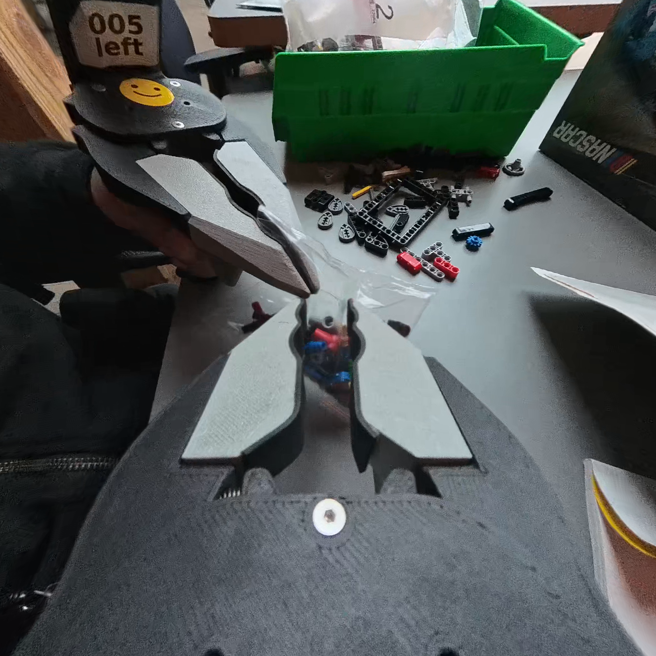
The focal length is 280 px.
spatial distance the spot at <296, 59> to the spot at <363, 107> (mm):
77
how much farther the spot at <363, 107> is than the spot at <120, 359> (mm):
77
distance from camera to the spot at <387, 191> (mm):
287
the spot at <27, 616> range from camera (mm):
128
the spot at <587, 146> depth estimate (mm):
298
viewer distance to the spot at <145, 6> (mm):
130
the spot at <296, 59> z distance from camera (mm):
253
